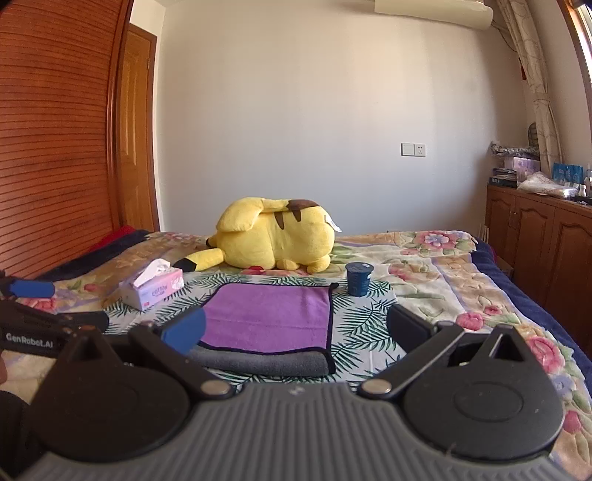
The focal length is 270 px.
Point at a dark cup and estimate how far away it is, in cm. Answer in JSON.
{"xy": [358, 271], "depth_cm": 60.4}
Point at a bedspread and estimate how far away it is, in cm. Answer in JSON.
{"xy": [428, 269], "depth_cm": 78.1}
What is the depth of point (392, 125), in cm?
158.8
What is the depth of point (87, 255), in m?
0.760
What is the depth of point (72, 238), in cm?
74.5
